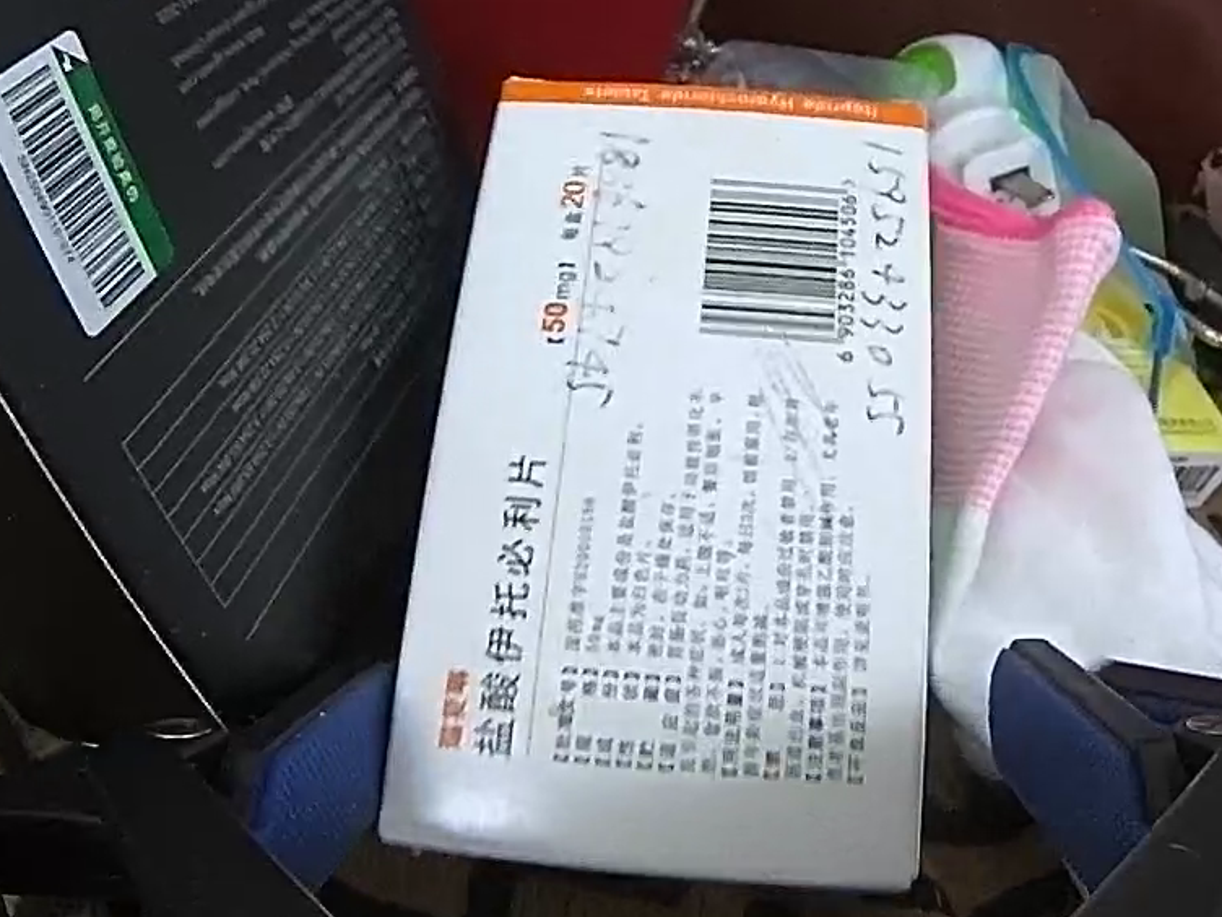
To reach the black carton at 91,282, the red box at 546,5 would have to move horizontally in the image, toward the left.
In image terms, the vertical direction the black carton at 91,282 must move to reach the red box at 546,5 is up.
Since the black carton at 91,282 won't move, the white medicine box at 676,477 must go to the left in the image to meet it.
the red box at 546,5 is the destination; in depth from the camera, the black carton at 91,282 goes farther
Looking at the image, the black carton at 91,282 is positioned relative to the white medicine box at 676,477 in this vertical direction: up.
